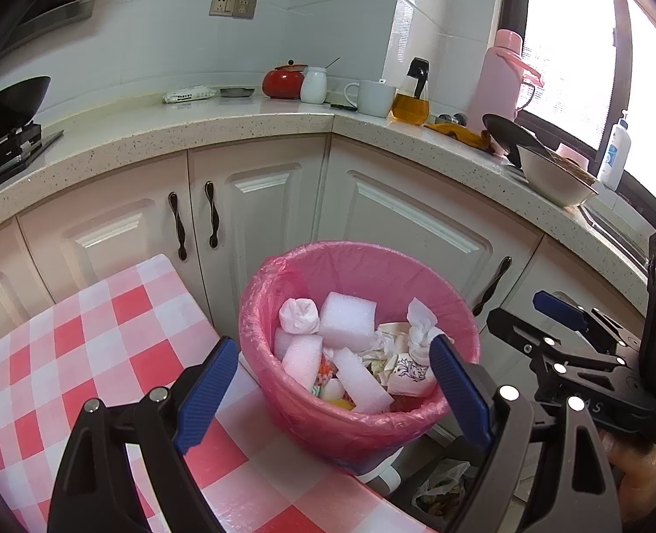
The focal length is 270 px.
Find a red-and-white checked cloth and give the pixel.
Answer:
(75, 352)

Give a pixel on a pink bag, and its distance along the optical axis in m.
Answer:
[335, 425], 0.171 m

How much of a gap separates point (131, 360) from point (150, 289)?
0.385 ft

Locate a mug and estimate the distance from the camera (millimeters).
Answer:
(374, 97), 530 millimeters

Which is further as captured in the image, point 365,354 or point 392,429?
point 365,354

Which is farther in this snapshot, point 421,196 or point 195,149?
point 421,196

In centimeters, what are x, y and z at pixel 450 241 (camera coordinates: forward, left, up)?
(41.9, -20.8, 4.2)

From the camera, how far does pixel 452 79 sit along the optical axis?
70.1 cm

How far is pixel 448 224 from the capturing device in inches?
16.40

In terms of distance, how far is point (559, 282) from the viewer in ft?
0.96

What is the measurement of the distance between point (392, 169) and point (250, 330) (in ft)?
1.22

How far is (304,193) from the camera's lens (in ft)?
1.85

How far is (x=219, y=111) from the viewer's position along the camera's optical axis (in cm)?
37.4

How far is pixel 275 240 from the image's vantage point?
58.7 centimetres

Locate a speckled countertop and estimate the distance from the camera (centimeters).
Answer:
(249,127), 35.5 centimeters

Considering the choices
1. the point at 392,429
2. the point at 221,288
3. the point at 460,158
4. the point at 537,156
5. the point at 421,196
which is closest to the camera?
the point at 392,429

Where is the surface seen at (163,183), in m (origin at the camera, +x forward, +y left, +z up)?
(0.332, 0.247, 0.124)

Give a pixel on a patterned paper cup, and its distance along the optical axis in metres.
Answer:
(411, 371), 0.274 metres

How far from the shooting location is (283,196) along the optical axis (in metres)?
0.53

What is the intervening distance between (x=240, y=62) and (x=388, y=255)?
91.5 centimetres

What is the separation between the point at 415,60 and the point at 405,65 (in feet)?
0.52

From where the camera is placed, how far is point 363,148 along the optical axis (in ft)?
1.55
